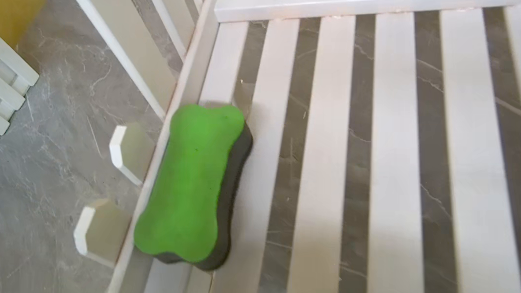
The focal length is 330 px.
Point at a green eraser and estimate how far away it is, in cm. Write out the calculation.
Position in the image: (184, 225)
Edges: (176, 261), (210, 108)
Apparent size = √((210 - 176)² + (261 - 108)²) = 157 px
Real size ≈ 6.9 cm
Depth = focal length · real size / apparent size = 330 · 6.9 / 157 = 14.5 cm
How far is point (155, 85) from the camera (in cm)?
16.8
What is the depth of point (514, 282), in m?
0.120
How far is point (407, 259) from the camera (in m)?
0.135
